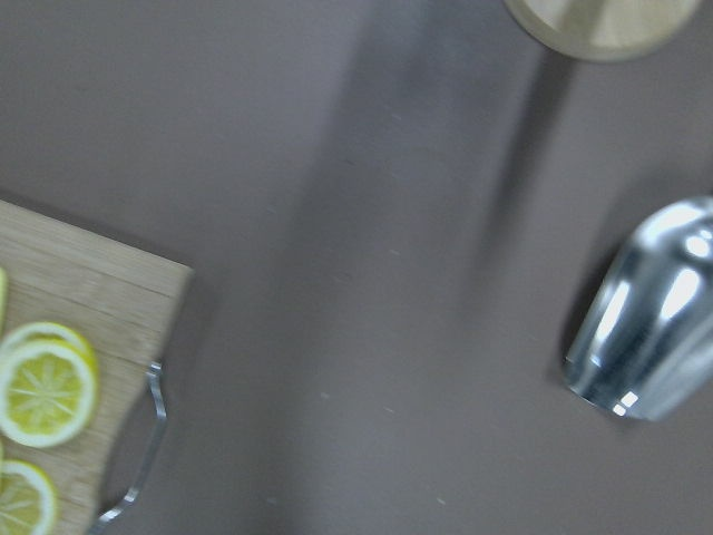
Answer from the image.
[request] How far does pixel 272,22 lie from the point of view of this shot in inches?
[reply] Roughly 13.6 inches
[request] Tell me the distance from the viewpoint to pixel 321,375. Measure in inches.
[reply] Roughly 13.2 inches
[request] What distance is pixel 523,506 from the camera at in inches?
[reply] Roughly 13.3 inches
